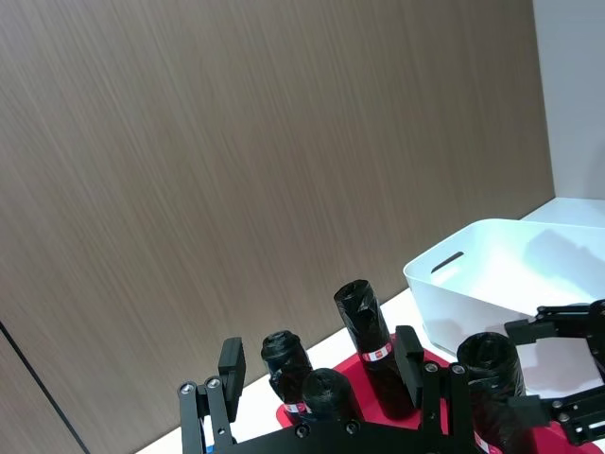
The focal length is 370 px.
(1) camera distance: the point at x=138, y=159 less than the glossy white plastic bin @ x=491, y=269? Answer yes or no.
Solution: yes
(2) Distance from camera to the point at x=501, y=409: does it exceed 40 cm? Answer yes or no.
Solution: no
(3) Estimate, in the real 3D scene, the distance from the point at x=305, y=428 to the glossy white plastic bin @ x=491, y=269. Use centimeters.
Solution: 55.1 cm
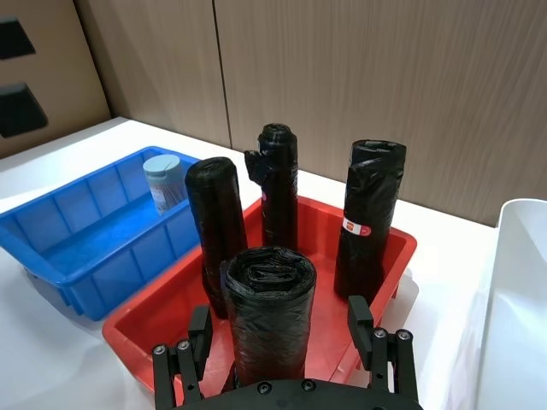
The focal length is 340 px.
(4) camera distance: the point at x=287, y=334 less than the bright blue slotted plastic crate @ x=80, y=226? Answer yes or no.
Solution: yes
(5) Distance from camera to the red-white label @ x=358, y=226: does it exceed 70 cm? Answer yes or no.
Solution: no
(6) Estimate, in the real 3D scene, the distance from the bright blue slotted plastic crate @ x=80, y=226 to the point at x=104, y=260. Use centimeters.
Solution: 17.7 cm
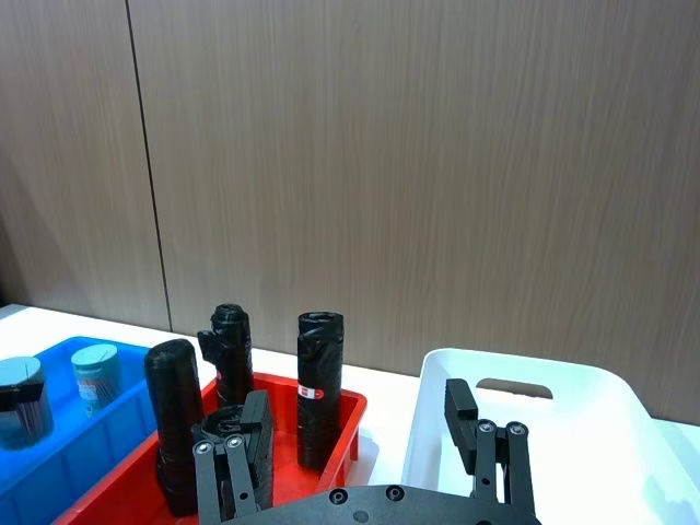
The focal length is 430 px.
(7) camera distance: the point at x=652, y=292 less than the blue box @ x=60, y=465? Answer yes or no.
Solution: no
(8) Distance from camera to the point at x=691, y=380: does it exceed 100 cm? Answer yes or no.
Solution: no
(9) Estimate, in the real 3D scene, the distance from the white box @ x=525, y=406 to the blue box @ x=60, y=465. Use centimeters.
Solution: 45.9 cm
